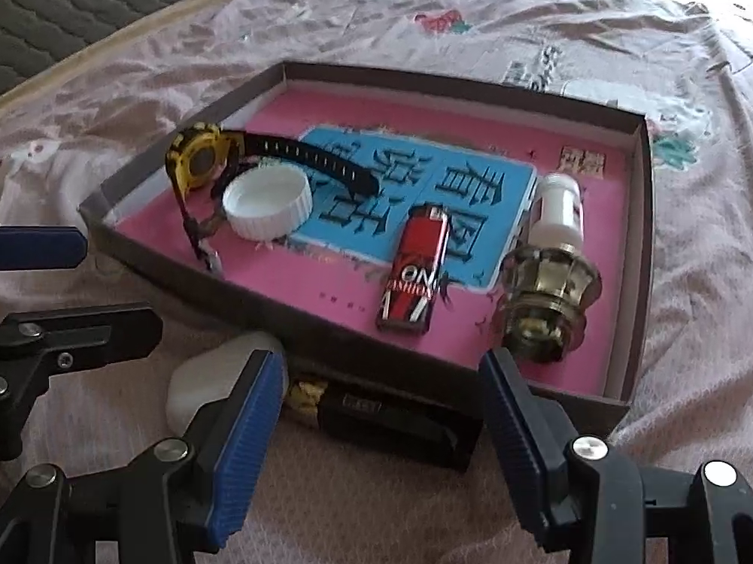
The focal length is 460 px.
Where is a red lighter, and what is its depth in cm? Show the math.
Pixel: (407, 306)
Edge pixels: (393, 262), (440, 275)
Span in pixels = sqrt((440 - 393)^2 + (275 - 262)^2) = 49 px
Actual span: about 2.2 cm
Distance = focal length * actual span / span in pixels = 460 * 2.2 / 49 = 20.7 cm
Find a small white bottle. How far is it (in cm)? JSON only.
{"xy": [557, 225], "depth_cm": 19.9}
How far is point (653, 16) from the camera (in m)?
0.492
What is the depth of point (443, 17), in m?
0.517
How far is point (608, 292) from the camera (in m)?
0.199
